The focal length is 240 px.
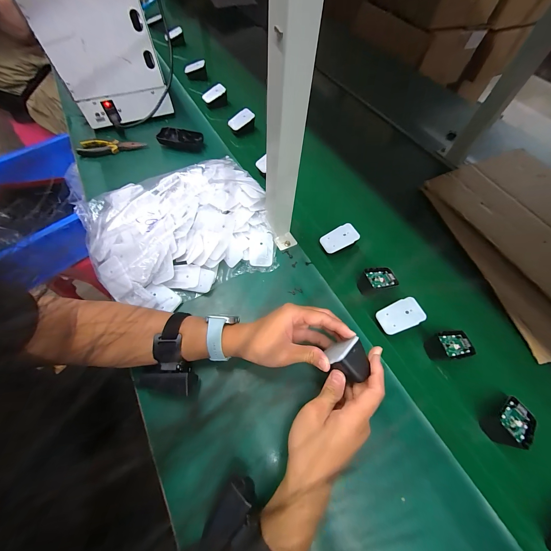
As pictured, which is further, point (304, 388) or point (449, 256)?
point (449, 256)

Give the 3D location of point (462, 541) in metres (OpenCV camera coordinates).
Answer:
(0.222, 0.317, 0.284)

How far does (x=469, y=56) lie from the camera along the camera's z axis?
1.191 meters

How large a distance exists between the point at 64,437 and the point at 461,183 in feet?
3.096

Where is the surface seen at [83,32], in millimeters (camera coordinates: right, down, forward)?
(-422, -533, 547)

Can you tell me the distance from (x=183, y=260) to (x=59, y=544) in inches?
15.45

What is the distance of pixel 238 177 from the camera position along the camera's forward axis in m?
0.544

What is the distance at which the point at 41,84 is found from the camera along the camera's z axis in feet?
3.303

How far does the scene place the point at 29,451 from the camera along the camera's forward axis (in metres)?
0.363

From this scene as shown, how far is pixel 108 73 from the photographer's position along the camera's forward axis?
1.972ft

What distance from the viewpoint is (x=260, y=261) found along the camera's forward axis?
0.464m

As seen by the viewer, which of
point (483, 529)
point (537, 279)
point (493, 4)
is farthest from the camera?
point (493, 4)

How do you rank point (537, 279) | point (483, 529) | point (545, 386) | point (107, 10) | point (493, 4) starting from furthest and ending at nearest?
1. point (493, 4)
2. point (107, 10)
3. point (537, 279)
4. point (545, 386)
5. point (483, 529)

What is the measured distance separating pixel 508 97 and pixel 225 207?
0.679 meters

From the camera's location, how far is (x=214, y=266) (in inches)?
17.63

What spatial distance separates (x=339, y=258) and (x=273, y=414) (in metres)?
0.315

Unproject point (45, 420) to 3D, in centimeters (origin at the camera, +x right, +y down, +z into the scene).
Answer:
(-37.9, 23.8, 39.8)

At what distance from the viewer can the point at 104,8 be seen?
1.726 feet

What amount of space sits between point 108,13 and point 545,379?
108.2 centimetres

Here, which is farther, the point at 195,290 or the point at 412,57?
the point at 412,57

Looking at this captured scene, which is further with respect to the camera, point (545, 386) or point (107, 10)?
point (107, 10)

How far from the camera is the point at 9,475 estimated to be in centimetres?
33.5

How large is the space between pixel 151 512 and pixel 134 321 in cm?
25.5
